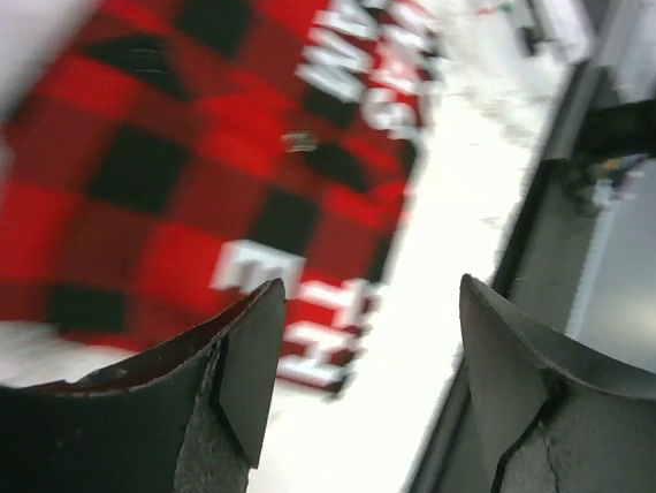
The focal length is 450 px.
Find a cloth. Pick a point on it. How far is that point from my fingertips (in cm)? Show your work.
Where the fingertips would meet: at (369, 288), depth ≈ 14.9 cm
Cloth: at (157, 196), depth ≈ 21.3 cm
Ahead = object depth − fingertip depth = 21.3 − 14.9 = 6.4 cm
Right of the fingertips ≈ -10.2 cm
Down from the fingertips ≈ -3.5 cm
Total distance = √(ahead² + right² + down²) = √(6.4² + (-10.2)² + (-3.5)²) = 12.5 cm
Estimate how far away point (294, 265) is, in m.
0.26
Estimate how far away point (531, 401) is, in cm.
8.1
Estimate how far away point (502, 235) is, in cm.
44.9
